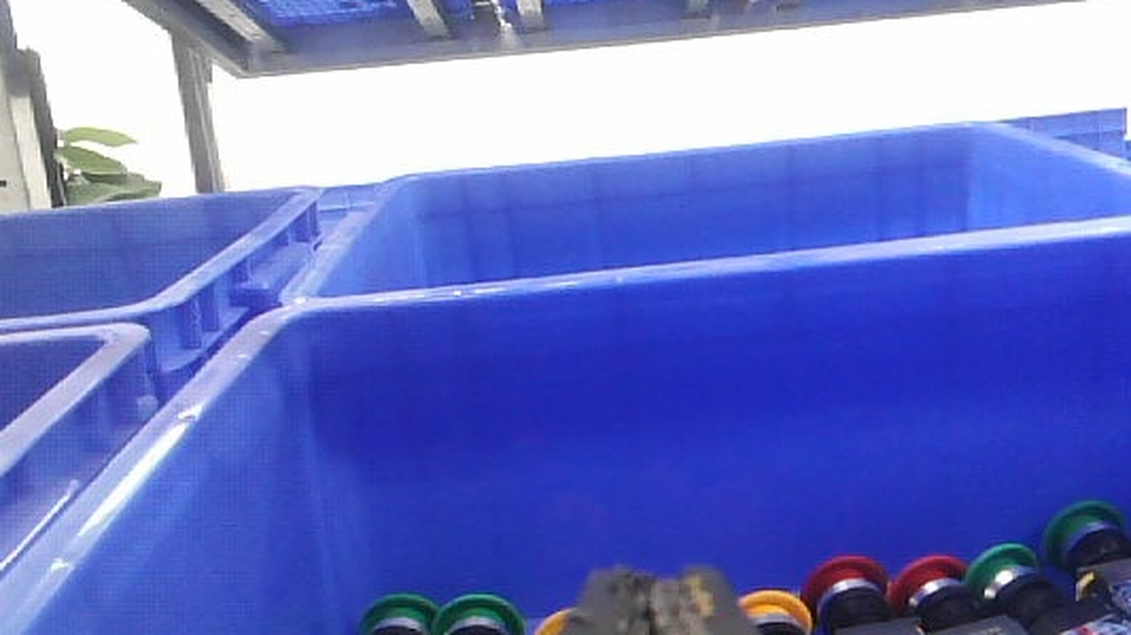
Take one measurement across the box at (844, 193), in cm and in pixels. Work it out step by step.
Real size ~ 44.4 cm
Edge pixels: (324, 242), (1129, 167)
Size in the image = sqrt((1129 - 324)**2 + (242 - 167)**2) = 808 px
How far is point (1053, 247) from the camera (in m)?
0.429
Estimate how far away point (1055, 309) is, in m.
0.439
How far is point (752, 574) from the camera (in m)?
0.476
